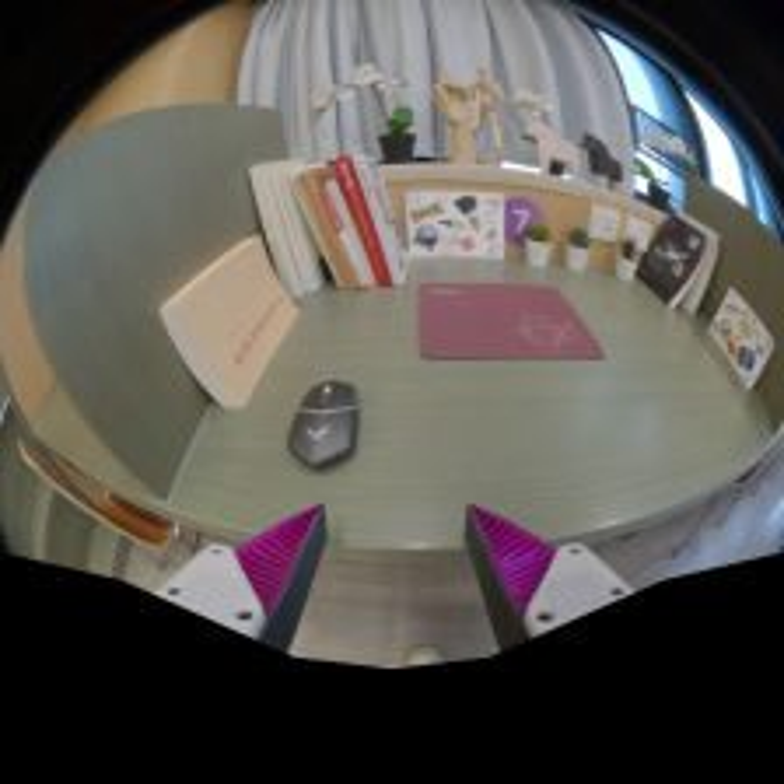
the small grey mouse real width ... 6.4 centimeters.
which nearer the dark red mouse mat vs the pale green table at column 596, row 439 ... The pale green table.
camera-nearest of the small grey mouse and the beige board ... The small grey mouse.
